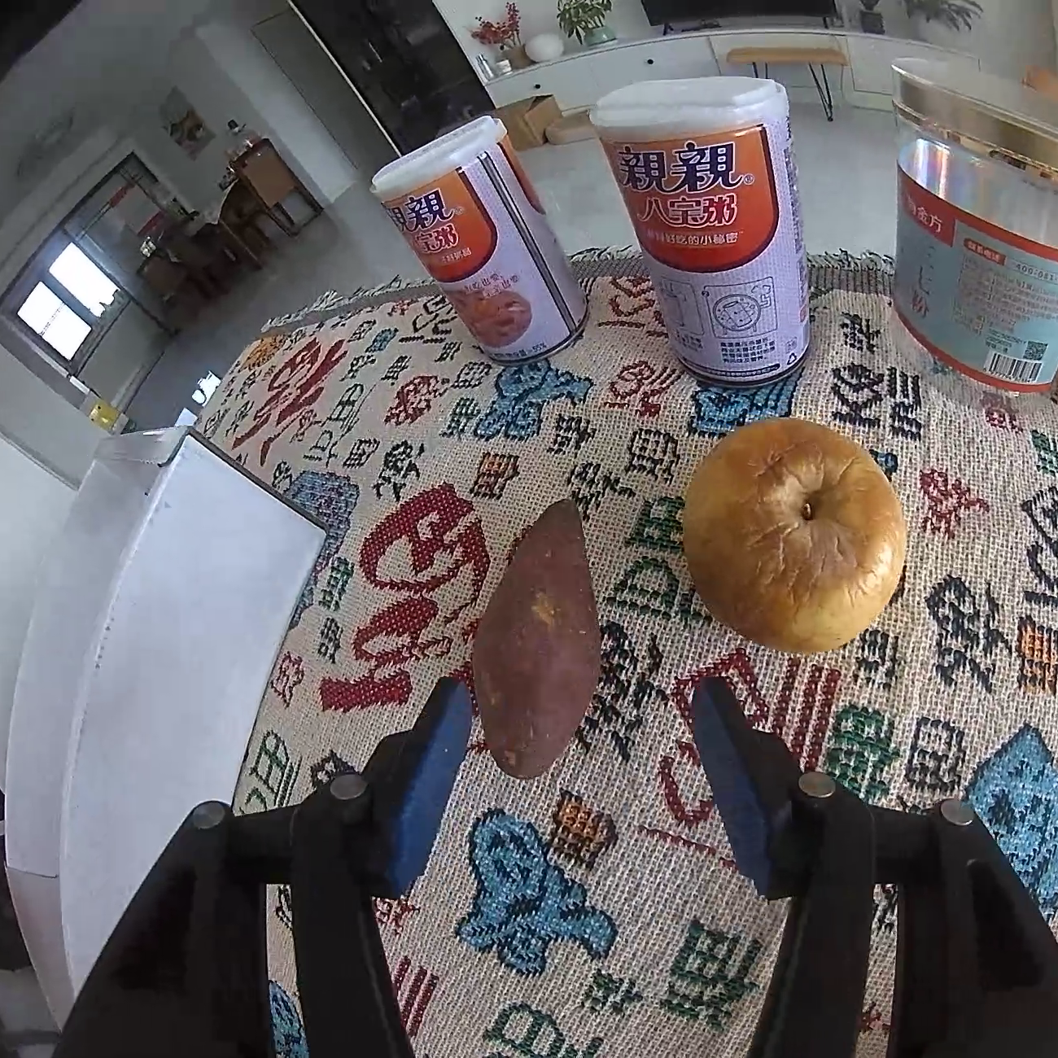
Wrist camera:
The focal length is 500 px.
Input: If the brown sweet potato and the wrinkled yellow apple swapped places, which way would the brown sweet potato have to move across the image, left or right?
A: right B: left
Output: A
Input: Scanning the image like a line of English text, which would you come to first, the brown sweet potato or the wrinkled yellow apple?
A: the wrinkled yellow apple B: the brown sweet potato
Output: B
